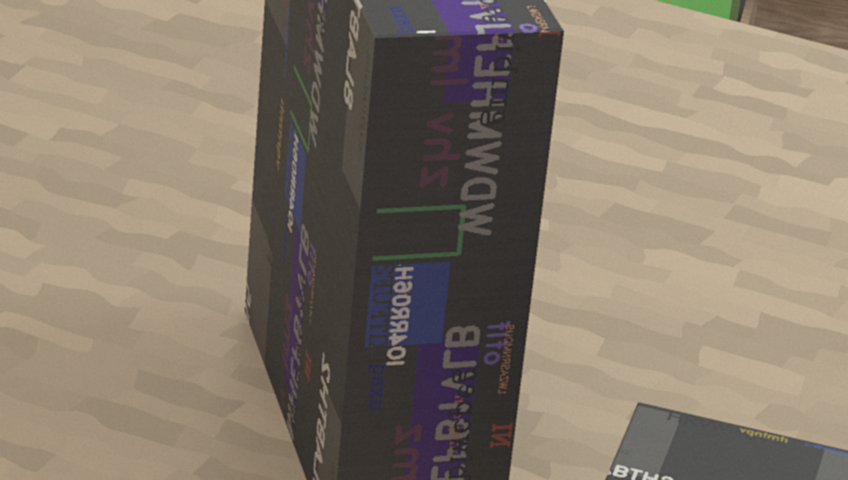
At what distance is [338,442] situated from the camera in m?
1.01

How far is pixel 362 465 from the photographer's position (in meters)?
1.02

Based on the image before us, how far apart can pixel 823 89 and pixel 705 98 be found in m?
0.06

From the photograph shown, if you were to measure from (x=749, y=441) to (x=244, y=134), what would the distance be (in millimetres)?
376

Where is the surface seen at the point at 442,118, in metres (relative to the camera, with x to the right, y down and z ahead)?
(0.006, -0.040, 0.952)

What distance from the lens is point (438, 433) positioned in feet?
3.34

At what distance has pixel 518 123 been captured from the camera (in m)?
0.96

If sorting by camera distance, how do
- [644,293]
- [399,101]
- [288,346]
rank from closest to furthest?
[399,101] → [288,346] → [644,293]

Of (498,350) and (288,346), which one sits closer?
(498,350)

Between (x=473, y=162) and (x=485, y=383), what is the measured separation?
0.293ft

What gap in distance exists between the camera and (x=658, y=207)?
126.4cm

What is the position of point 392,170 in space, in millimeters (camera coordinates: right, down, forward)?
(-10, -23, 958)

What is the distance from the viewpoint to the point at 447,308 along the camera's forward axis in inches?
39.05

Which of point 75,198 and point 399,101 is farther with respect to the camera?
point 75,198

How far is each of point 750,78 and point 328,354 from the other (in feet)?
1.38

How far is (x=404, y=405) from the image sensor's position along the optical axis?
1.01 meters

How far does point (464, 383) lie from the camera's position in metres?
1.01

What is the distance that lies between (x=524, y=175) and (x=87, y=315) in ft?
0.82

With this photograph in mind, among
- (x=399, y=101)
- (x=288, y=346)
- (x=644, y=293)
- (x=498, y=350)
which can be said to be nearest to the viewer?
(x=399, y=101)

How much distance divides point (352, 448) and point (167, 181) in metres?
0.27

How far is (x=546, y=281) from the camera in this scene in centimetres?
120.3

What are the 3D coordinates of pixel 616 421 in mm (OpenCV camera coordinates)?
(73, 69, 1118)
